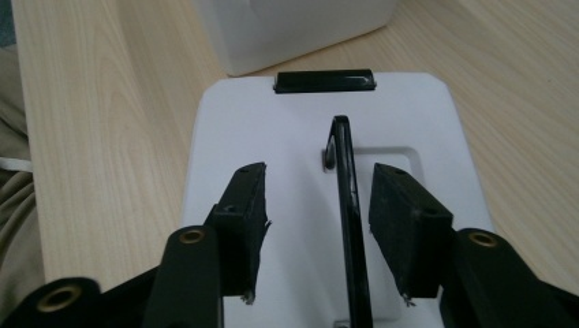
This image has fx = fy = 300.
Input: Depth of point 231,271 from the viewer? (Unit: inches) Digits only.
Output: 3.0
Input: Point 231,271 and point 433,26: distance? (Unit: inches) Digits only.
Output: 11.2
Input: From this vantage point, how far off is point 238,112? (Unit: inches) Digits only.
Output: 7.8
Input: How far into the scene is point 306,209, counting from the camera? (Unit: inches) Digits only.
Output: 6.7
